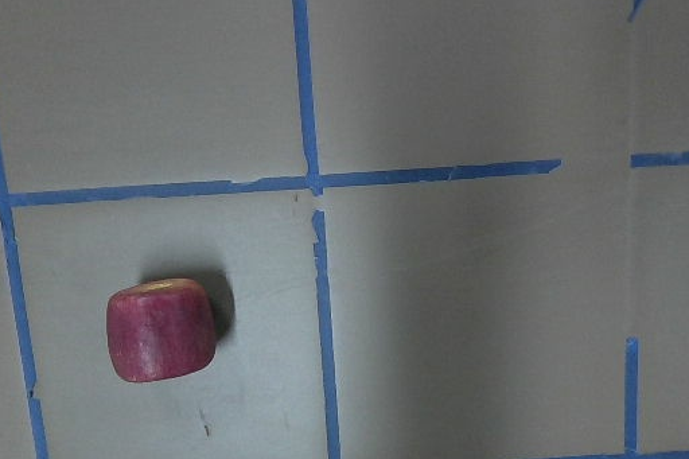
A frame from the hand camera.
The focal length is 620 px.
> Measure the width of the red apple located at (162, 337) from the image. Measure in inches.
2.8
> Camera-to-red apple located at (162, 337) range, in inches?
16.7
